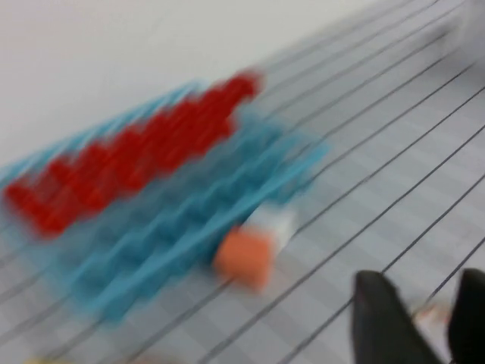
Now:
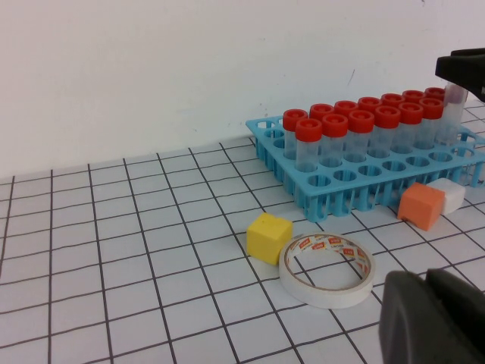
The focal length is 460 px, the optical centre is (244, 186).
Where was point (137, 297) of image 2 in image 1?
out of view
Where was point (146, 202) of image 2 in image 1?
out of view
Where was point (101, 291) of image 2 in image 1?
out of view
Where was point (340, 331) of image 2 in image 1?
out of view
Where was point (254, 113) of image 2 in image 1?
out of view
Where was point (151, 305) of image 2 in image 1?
out of view
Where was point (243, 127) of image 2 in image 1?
out of view
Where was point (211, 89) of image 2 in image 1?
out of view
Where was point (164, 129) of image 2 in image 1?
out of view
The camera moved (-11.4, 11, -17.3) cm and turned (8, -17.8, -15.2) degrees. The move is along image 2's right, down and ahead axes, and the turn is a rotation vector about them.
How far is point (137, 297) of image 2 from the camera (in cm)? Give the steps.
In image 1: out of view, so can't triangulate
Depth ~ 43.3 cm
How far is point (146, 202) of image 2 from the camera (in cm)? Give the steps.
In image 1: out of view, so can't triangulate
Depth ~ 56.6 cm
